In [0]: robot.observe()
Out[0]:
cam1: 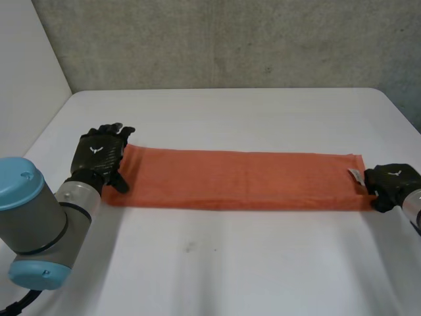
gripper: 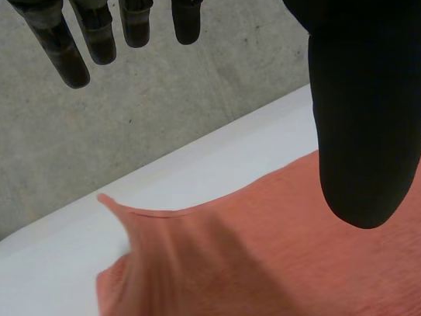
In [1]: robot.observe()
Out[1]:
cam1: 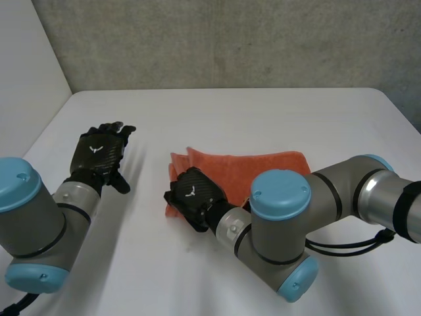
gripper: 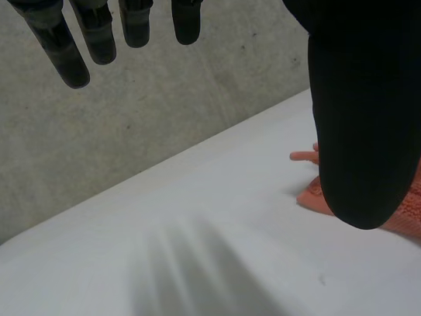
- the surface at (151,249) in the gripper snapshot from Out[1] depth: 344 mm
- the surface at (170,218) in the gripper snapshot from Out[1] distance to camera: 400 mm
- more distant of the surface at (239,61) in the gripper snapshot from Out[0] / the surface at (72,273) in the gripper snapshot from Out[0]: the surface at (239,61) in the gripper snapshot from Out[0]
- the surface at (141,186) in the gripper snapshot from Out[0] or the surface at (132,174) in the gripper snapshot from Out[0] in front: the surface at (141,186) in the gripper snapshot from Out[0]
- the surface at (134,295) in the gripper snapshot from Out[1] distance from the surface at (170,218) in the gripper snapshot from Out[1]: 130 mm
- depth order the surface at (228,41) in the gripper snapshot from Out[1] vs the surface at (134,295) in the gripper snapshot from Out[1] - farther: the surface at (228,41) in the gripper snapshot from Out[1]
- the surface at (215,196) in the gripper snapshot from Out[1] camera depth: 408 mm
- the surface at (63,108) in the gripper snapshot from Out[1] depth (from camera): 597 mm
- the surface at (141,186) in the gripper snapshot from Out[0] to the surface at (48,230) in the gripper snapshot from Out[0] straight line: 182 mm
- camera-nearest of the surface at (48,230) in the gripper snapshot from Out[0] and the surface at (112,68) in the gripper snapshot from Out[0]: the surface at (48,230) in the gripper snapshot from Out[0]
